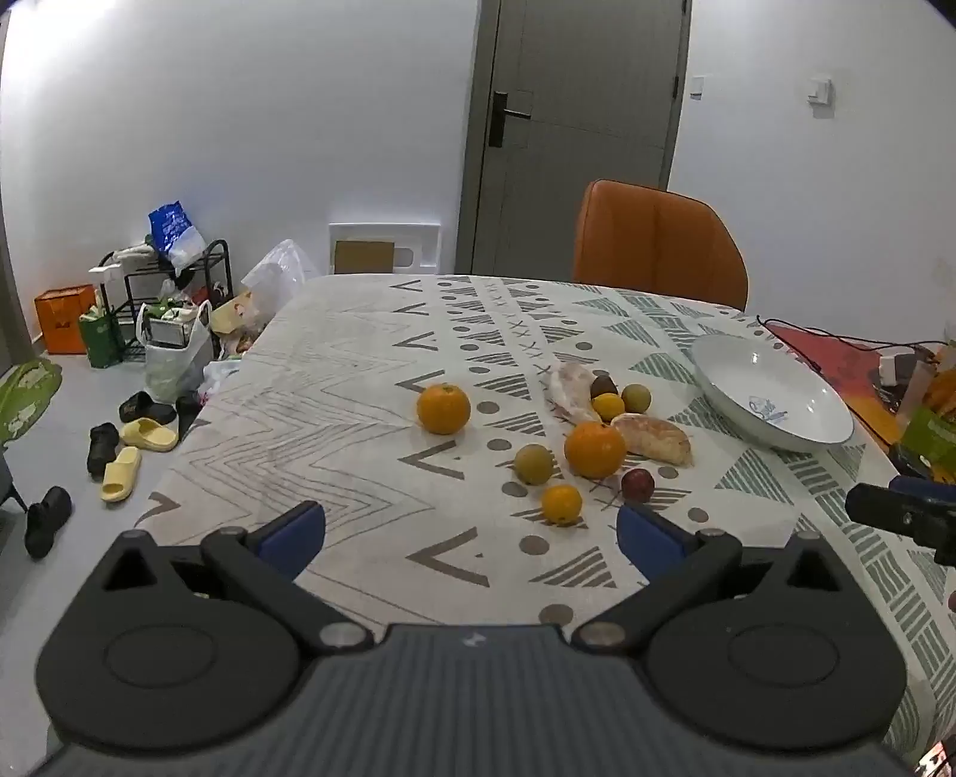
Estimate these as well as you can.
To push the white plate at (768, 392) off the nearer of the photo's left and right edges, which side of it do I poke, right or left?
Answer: left
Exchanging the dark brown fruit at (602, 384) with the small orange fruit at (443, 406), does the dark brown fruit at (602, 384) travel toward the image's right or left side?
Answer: left
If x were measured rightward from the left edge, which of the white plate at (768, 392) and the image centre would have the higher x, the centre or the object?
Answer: the object
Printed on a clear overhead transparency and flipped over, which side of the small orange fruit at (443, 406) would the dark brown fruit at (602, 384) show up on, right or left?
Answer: left
